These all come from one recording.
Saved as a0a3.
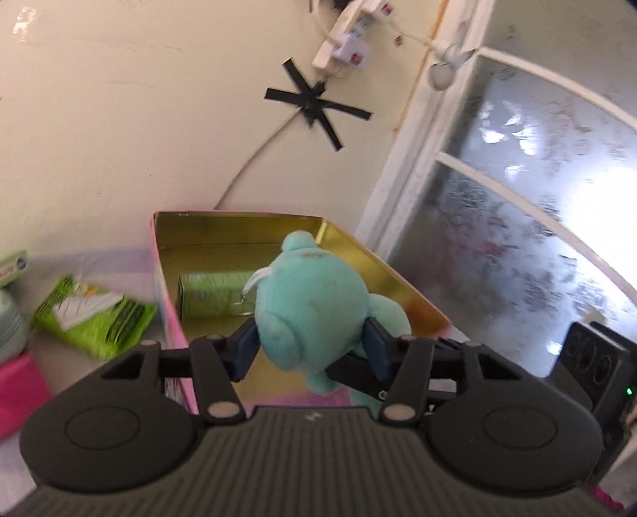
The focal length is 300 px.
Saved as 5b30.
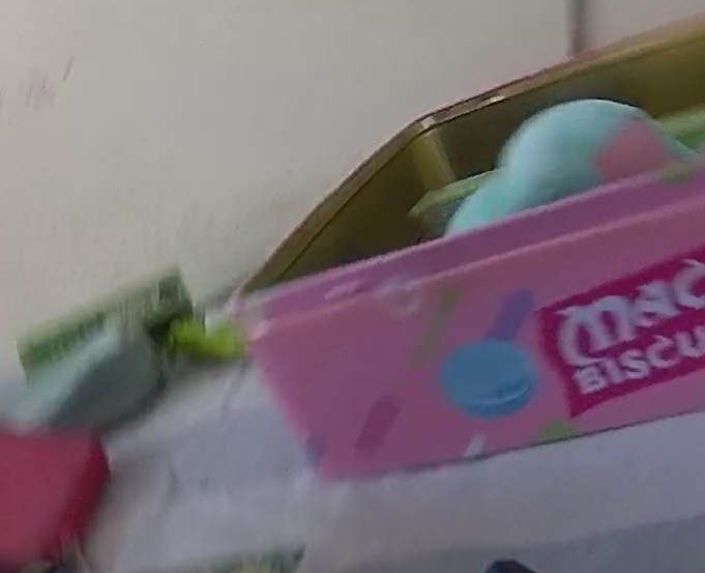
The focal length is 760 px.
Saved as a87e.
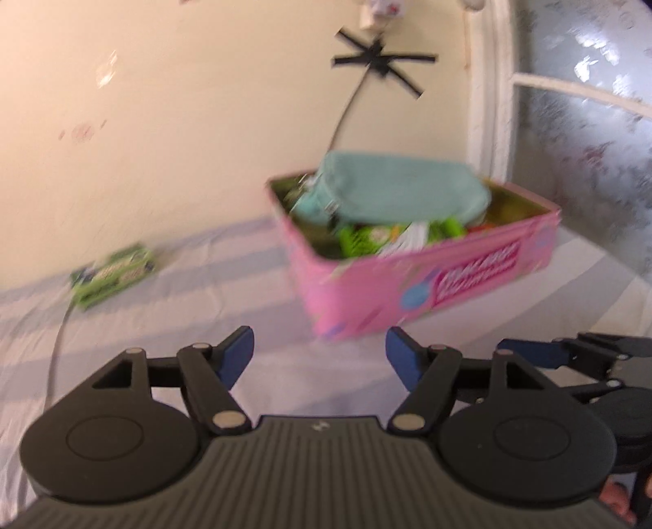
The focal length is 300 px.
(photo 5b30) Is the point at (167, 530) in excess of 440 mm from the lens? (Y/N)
N
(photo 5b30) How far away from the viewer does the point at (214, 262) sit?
622 mm
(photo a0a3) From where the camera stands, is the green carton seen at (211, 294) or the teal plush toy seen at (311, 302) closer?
the teal plush toy
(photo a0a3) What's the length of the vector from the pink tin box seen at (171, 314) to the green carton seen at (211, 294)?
96 mm
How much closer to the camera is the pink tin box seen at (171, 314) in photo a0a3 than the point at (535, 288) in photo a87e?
54 mm
